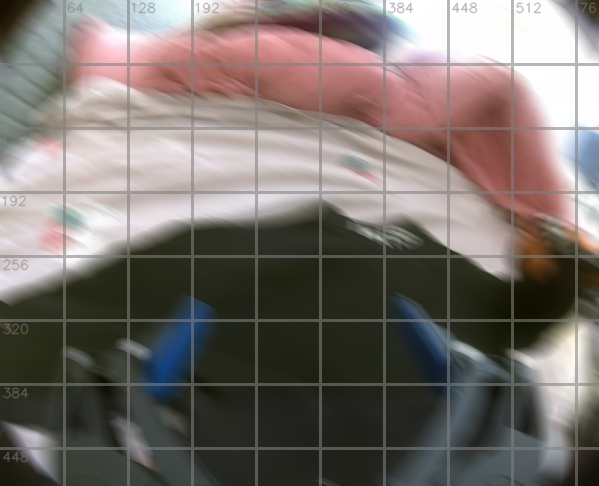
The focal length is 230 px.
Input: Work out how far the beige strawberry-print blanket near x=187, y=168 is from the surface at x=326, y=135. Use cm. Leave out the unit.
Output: 25.8
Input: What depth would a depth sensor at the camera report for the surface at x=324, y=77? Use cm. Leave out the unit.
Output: 35.5
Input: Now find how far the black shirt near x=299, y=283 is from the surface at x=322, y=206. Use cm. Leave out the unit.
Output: 10.9
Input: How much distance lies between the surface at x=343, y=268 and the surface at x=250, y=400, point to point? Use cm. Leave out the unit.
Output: 14.6
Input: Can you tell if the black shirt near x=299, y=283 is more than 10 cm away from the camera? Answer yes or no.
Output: yes
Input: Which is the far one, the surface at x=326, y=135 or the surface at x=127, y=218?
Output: surface at x=326, y=135
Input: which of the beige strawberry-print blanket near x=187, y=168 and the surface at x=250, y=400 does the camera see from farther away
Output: beige strawberry-print blanket near x=187, y=168
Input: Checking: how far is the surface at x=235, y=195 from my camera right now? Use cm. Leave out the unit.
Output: 25.4
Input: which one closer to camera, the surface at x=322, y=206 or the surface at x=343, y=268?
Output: surface at x=343, y=268
